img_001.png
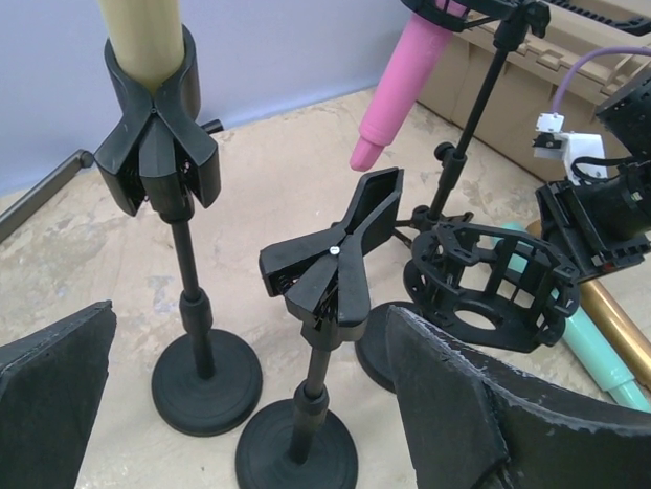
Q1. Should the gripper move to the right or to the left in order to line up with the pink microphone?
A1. right

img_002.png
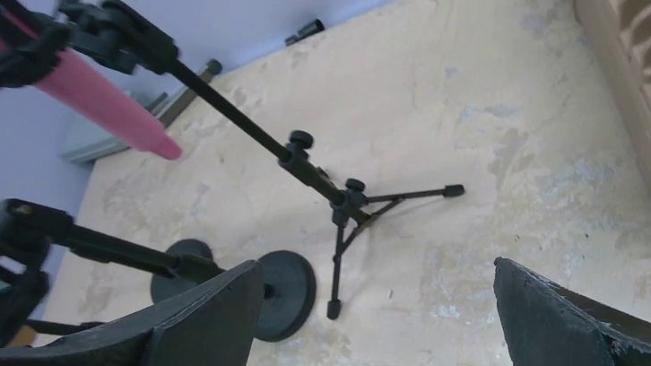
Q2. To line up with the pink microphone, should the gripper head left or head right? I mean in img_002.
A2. left

